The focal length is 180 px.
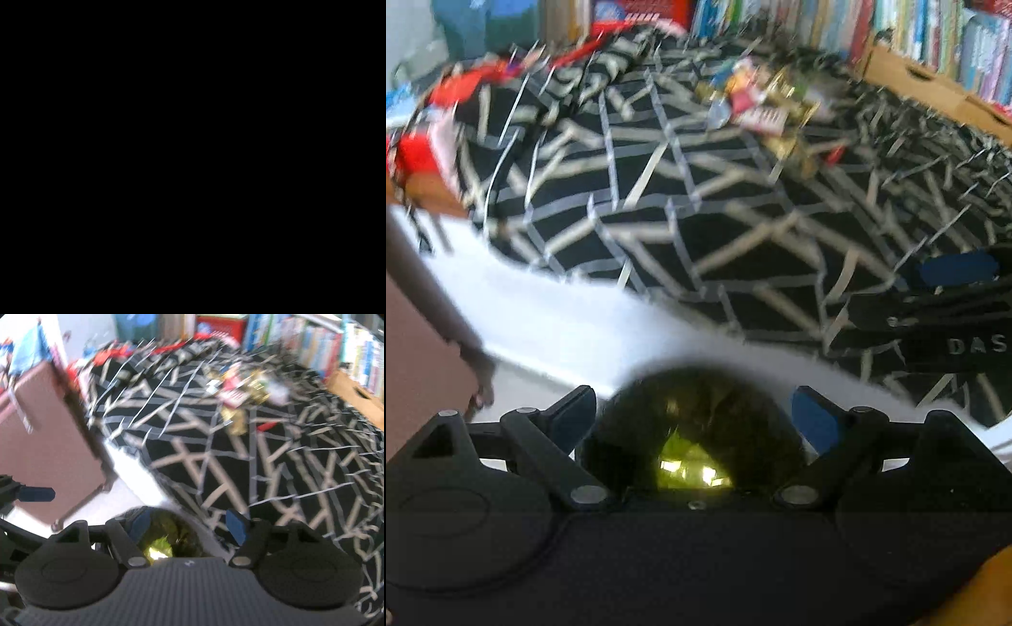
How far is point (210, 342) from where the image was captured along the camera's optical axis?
51.0cm

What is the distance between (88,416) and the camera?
348 millimetres

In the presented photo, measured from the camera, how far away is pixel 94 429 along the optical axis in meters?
0.366

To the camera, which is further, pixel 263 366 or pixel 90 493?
pixel 90 493

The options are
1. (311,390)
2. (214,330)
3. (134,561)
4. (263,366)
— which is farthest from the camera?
(214,330)

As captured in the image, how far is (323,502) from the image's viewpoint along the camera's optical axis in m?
0.214

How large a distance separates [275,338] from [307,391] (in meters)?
0.278

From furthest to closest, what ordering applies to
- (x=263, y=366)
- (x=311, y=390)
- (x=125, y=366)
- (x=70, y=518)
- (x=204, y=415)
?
(x=70, y=518) > (x=263, y=366) > (x=311, y=390) > (x=125, y=366) > (x=204, y=415)

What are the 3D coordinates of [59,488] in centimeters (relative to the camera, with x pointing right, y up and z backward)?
(-63.0, -10.3, -69.0)

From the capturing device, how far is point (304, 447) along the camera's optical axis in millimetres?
277

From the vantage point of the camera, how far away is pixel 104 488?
3.045 ft

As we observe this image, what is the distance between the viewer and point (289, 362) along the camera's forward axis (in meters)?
0.477

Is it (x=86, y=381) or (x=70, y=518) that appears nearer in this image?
(x=86, y=381)

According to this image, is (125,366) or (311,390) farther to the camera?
(311,390)

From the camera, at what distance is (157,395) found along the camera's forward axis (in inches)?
14.29

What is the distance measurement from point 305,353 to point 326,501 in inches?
22.96

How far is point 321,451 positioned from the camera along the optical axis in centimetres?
27.5

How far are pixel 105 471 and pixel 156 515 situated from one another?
0.621 meters

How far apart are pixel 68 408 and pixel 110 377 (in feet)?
1.101

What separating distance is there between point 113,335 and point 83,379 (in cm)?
36.3

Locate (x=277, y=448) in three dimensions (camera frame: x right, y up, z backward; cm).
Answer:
(14.5, 3.1, -27.5)

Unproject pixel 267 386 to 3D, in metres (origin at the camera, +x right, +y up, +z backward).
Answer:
(0.160, 0.169, -0.322)

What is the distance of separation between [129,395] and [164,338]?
345mm
